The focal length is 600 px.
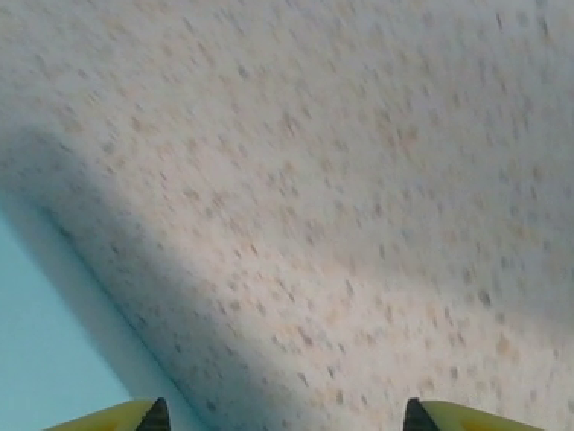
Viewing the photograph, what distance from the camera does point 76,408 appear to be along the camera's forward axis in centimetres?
17.0

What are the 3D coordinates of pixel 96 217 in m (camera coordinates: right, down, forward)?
(-0.076, 0.001, 0.235)

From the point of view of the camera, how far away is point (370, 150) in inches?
8.30

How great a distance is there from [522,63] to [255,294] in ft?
0.40

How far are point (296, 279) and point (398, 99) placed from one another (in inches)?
2.88

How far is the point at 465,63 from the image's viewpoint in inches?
8.22

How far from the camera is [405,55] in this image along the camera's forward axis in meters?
0.21

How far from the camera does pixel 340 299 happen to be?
202mm

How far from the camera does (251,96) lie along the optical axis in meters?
0.23

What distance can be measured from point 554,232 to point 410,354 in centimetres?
6.0

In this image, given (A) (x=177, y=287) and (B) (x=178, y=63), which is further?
(B) (x=178, y=63)

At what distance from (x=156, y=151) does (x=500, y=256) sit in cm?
13.3

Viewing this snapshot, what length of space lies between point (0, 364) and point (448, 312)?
13.7 cm

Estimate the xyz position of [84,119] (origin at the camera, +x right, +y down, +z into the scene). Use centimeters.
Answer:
(-8.5, -4.0, 24.8)

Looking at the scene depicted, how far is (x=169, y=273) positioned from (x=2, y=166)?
0.10m

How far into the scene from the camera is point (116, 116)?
9.60 inches

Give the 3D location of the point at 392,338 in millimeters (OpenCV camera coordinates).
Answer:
(34, 40, 194)

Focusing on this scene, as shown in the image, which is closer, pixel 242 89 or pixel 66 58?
pixel 242 89

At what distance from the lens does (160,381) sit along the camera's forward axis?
0.666ft

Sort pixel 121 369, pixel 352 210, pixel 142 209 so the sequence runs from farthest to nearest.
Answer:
pixel 142 209 → pixel 352 210 → pixel 121 369

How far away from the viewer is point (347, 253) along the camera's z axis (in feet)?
0.67

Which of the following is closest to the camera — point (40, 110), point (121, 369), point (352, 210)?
point (121, 369)

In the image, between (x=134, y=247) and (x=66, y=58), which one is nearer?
(x=134, y=247)
